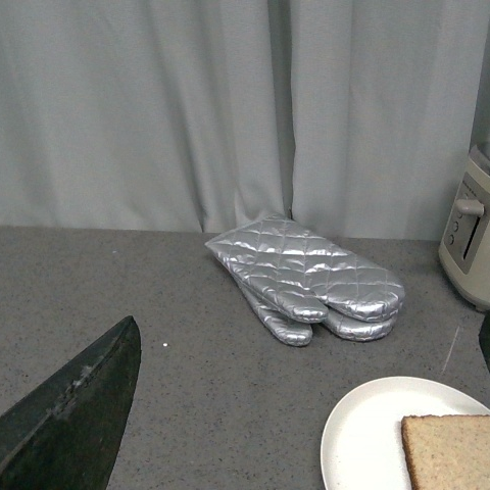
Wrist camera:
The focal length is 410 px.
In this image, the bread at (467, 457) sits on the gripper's right.
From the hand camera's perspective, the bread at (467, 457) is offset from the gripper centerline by 0.268 m down.
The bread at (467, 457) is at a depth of 0.354 m.
